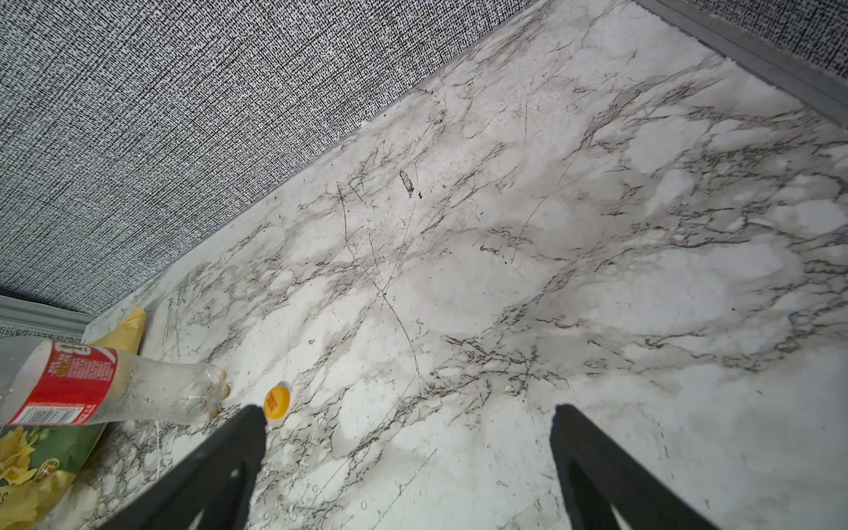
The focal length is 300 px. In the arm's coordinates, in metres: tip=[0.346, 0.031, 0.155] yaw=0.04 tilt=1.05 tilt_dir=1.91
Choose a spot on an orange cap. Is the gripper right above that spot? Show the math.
Orange cap: pixel (277, 403)
Spot straight below the gripper: (510, 432)
Gap right in the picture ≈ -0.233 m
Gap up in the picture ≈ 0.023 m
Picture right, in the arm's axes = (cos(yaw), sin(yaw)) = (cos(0.04), sin(0.04)) = (0.999, 0.040)
Picture up, in the arm's axes = (-sin(yaw), cos(yaw)) = (-0.040, 0.999)
Move = gap right * picture right + gap up * picture up = -0.233 * (0.999, 0.040) + 0.023 * (-0.040, 0.999) = (-0.234, 0.014) m
Target = tip + move = (0.346, 0.031) + (-0.234, 0.014) = (0.112, 0.045) m
Length of the move = sqrt((-0.234)^2 + 0.014^2) = 0.234 m
Lined up (within 0.02 m)? 0.234 >= 0.02, so no
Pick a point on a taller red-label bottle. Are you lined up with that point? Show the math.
Taller red-label bottle: pixel (115, 389)
Spot straight below the gripper: (510, 432)
Gap right in the picture ≈ -0.324 m
Gap up in the picture ≈ 0.028 m
Picture right, in the arm's axes = (cos(yaw), sin(yaw)) = (cos(0.04), sin(0.04)) = (0.999, 0.040)
Picture up, in the arm's axes = (-sin(yaw), cos(yaw)) = (-0.040, 0.999)
Move = gap right * picture right + gap up * picture up = -0.324 * (0.999, 0.040) + 0.028 * (-0.040, 0.999) = (-0.325, 0.015) m
Target = tip + move = (0.346, 0.031) + (-0.325, 0.015) = (0.021, 0.046) m
Length of the move = sqrt((-0.325)^2 + 0.015^2) = 0.325 m
Lined up (within 0.02 m)? 0.325 >= 0.02, so no
